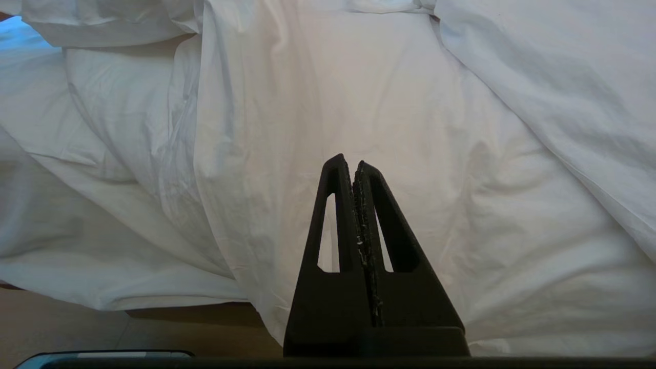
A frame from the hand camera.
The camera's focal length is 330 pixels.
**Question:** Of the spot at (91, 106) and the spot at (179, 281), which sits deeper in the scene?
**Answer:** The spot at (179, 281)

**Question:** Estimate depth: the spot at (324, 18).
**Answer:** 448 millimeters

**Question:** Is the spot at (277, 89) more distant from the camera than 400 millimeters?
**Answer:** No

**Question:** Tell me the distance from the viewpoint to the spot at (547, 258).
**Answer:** 299 millimeters

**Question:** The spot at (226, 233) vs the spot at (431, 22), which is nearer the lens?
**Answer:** The spot at (226, 233)

